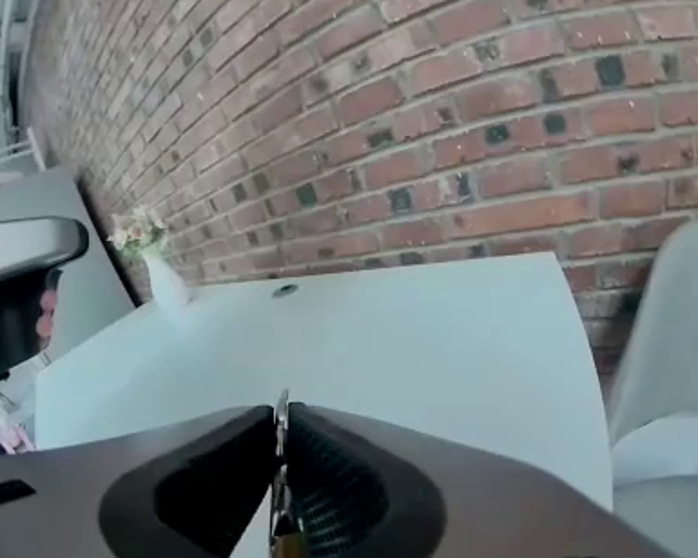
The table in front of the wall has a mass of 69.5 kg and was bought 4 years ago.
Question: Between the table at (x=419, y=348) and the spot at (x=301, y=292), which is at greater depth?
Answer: the spot at (x=301, y=292)

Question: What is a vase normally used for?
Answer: It is used to hold and display flowers.

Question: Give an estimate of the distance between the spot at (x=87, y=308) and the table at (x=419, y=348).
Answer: approximately 1.431 meters

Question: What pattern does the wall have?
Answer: Rows of bricks with mortar lines

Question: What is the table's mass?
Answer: 69.5 kg

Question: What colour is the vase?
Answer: White

